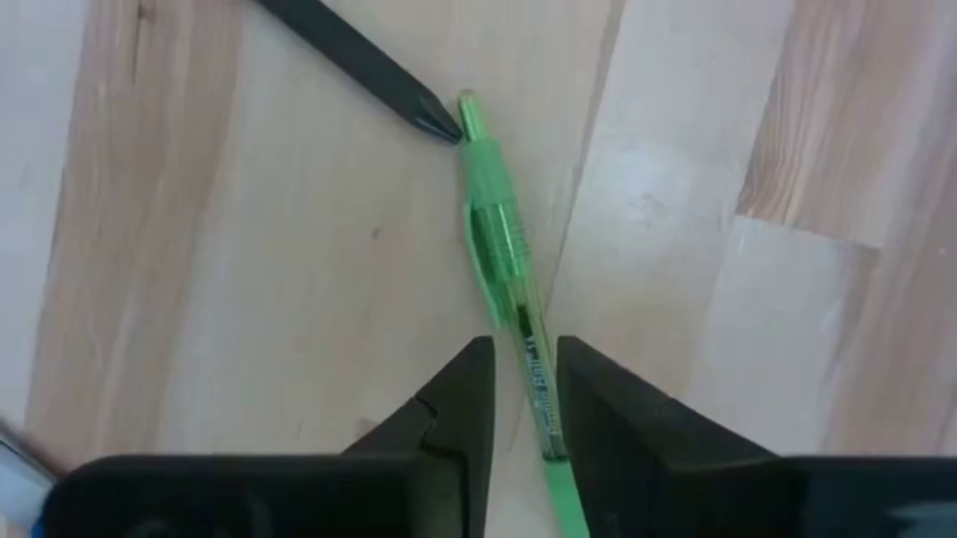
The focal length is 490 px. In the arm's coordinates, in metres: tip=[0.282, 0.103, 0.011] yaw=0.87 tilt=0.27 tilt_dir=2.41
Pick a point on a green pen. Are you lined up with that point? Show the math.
Green pen: pixel (501, 247)
Going straight down, the gripper lands at: (519, 334)
Error right in the image ≈ -0.005 m
Error up in the image ≈ 0.023 m
Image right, in the arm's axes = (cos(yaw), sin(yaw)) = (cos(0.87), sin(0.87)) = (0.645, 0.764)
Image up, in the arm's axes = (-sin(yaw), cos(yaw)) = (-0.764, 0.645)
Move = error right × image right + error up × image up = -0.005 × (0.645, 0.764) + 0.023 × (-0.764, 0.645) = (-0.021, 0.011) m
Goal = tip + move = (0.282, 0.103) + (-0.021, 0.011) = (0.261, 0.114) m
Distance to move = √((-0.021)² + 0.011²) = 0.024 m
Lined up (within 0.02 m)? 0.024 ≥ 0.02, so no
